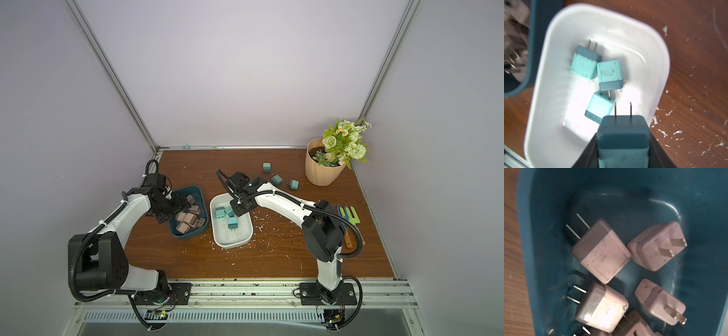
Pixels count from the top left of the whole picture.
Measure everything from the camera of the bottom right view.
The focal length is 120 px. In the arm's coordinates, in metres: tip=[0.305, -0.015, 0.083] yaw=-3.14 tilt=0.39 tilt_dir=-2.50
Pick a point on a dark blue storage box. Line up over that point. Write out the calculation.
Dark blue storage box: pixel (529, 250)
Spot straight below the gripper: (613, 311)
Gap right in the picture ≈ -0.051 m
Gap up in the picture ≈ 0.066 m
Picture right, in the arm's axes = (cos(yaw), sin(yaw)) = (cos(-3.14), sin(-3.14)) = (-1.000, -0.002)
Picture up, in the arm's axes = (-sin(yaw), cos(yaw)) = (0.002, -1.000)
Move = gap right * picture right + gap up * picture up = -0.051 * (-1.000, -0.002) + 0.066 * (0.002, -1.000) = (0.051, -0.066) m
Goal = tip + move = (0.305, -0.015) + (0.051, -0.066) = (0.356, -0.081) m
Length of the move = sqrt(0.051^2 + (-0.066)^2) = 0.083 m
Lined up before the move (within 0.02 m)? 0.083 >= 0.02, so no
